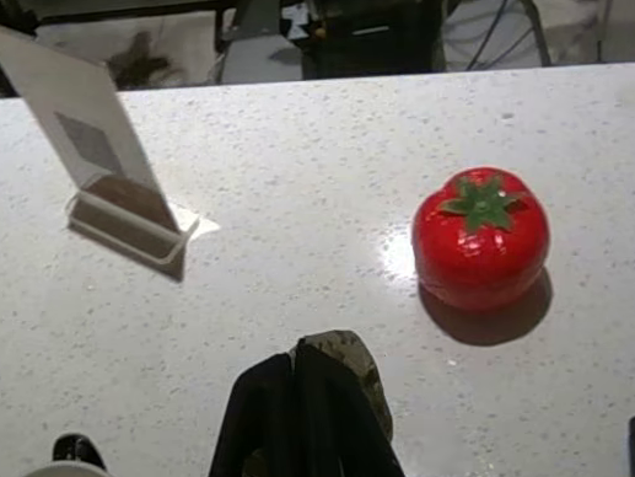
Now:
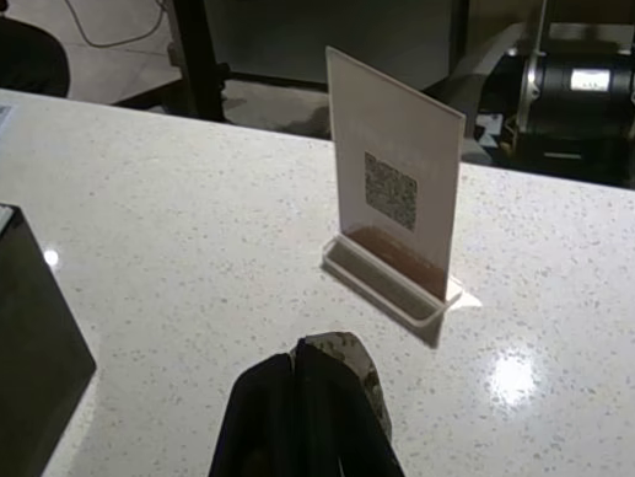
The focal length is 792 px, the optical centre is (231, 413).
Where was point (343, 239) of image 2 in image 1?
[82, 194]
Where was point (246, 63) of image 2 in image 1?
[53, 5]
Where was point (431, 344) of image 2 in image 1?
[177, 279]
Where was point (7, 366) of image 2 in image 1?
out of view
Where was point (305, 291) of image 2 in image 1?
[56, 255]
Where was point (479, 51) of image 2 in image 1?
out of view
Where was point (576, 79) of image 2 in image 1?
out of view
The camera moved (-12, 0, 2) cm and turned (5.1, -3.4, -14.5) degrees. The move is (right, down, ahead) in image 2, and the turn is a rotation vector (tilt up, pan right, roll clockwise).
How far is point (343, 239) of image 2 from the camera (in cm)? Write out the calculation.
In image 1: (82, 194)
Lens distortion: small
Without the rotation = (82, 194) rotated by (-5.1, 3.4, 14.5) degrees = (181, 245)
Parallax in x = 181 - 343 = -162 px
Pixels from centre = 181 - 231 = -50 px
Depth = (focal length * move right - pixels from centre * move ahead) / parallax = (792 * (-12) - (-50) * 2) / (-162) = (-9504 - (-100)) / (-162) = -9404 / (-162) = 58.0 cm
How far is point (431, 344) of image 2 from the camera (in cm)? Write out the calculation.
In image 1: (177, 279)
Lens distortion: small
Without the rotation = (177, 279) rotated by (-5.1, 3.4, 14.5) degrees = (250, 347)
Parallax in x = 250 - 431 = -181 px
Pixels from centre = 250 - 231 = 19 px
Depth = (focal length * move right - pixels from centre * move ahead) / parallax = (792 * (-12) - 19 * 2) / (-181) = (-9504 - 38) / (-181) = -9542 / (-181) = 52.7 cm
